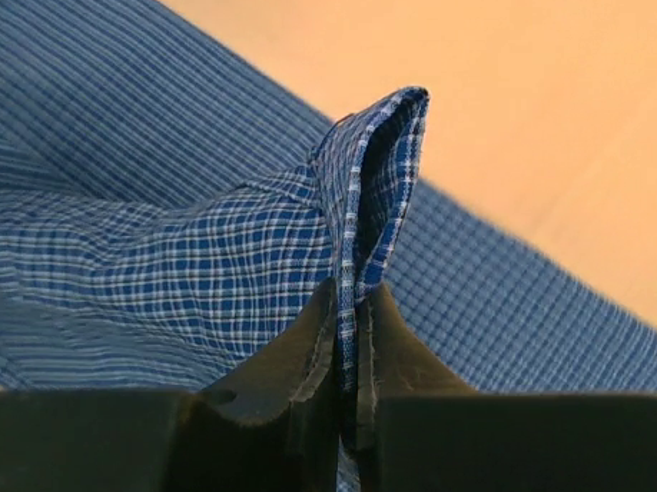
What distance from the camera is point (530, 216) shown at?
14.25 inches

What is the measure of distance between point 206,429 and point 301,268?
153mm

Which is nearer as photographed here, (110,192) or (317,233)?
(317,233)

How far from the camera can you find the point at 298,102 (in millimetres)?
355

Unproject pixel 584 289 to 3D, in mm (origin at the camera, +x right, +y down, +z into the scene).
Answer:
(168, 29, 360)

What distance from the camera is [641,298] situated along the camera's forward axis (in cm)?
36.3

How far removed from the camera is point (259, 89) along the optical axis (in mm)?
354

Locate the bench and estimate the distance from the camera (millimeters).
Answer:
[601,42], 366 millimeters

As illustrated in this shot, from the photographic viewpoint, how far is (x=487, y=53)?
0.363 meters

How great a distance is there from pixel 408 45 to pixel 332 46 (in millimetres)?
50

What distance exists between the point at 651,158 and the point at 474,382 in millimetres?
194

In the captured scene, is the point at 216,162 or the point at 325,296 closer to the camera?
the point at 325,296

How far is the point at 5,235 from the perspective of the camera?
292 mm

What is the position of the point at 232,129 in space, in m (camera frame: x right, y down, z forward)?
(-0.059, -0.072, 0.352)

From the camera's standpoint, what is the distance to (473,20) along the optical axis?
14.31 inches

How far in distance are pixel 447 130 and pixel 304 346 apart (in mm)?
292

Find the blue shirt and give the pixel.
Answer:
(129, 228)

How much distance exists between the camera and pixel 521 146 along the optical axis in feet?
1.190

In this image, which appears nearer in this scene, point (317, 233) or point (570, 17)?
point (317, 233)
